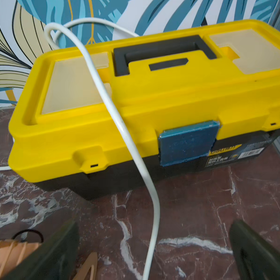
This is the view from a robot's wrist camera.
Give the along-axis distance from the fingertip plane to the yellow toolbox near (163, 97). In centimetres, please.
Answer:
Counting only the direction the gripper points, the yellow toolbox near (163, 97) is ahead of the jaw tips by 10.2 centimetres.
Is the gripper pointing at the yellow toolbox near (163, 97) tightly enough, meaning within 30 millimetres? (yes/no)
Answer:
No
